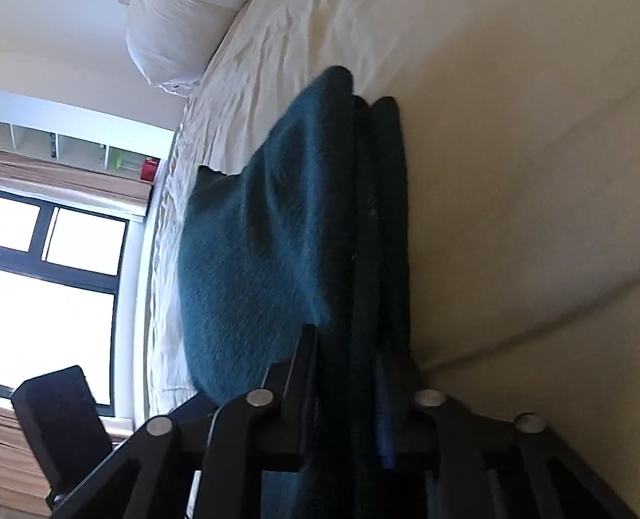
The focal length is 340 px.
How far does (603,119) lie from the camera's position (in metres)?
0.069

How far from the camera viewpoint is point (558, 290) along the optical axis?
0.080m

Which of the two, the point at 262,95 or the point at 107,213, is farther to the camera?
the point at 107,213

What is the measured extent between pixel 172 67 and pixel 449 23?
4.044 ft

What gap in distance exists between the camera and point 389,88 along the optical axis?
0.165 metres

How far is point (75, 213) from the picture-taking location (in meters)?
2.257

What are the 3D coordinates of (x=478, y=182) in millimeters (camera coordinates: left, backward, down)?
(-58, -112, -28)

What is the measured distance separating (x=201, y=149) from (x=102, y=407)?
2310 mm

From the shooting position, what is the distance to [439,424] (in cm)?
6.4

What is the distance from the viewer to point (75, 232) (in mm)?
2226

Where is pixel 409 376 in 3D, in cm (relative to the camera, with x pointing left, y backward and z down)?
(-2.4, -8.4, 3.2)

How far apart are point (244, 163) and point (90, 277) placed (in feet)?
8.450

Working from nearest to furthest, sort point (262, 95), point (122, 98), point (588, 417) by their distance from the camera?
1. point (588, 417)
2. point (262, 95)
3. point (122, 98)

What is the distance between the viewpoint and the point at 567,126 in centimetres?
8.1

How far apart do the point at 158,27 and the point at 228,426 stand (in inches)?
50.37

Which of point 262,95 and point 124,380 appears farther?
point 124,380

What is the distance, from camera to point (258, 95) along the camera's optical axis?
15.05 inches

